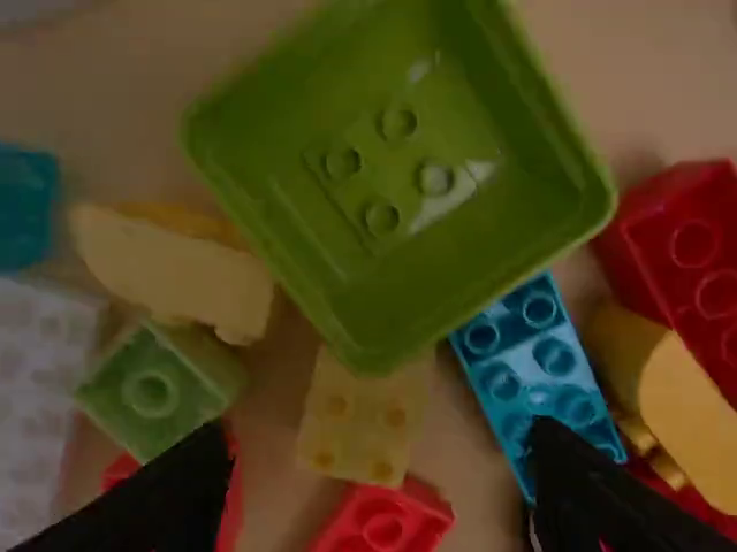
Prompt: How do I reposition the tool tip sideways and up or down so it's aimed at the red studded block at pixel 387,518?
Response: Slide 0.002 meters to the right and 0.058 meters down.

Prompt: How do I reposition the tool tip sideways and up or down so it's aimed at the open green plastic tub at pixel 397,184?
Response: Slide 0.004 meters to the right and 0.045 meters up.

Prompt: Looking at the gripper, is the blue studded brick at pixel 536,368 off to its left or its right?
Response: Right, I think.

Prompt: How far is the blue studded brick at pixel 536,368 from where the picture was taken?
Response: The blue studded brick at pixel 536,368 sits about 0.125 meters away.

Prompt: Project the fingertip-to-pale yellow studded block at pixel 367,419 vector onto the approach axis: how long is it?
Response: 0.028 meters more.

Prompt: From the tips of the fingers, how far forward along the approach axis is the open green plastic tub at pixel 397,184?
Response: About 0.038 meters, forward only.

